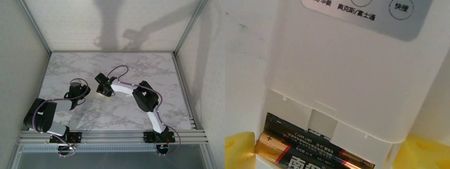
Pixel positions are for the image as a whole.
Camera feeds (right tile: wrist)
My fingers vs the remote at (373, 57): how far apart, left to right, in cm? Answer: 1.4 to the right
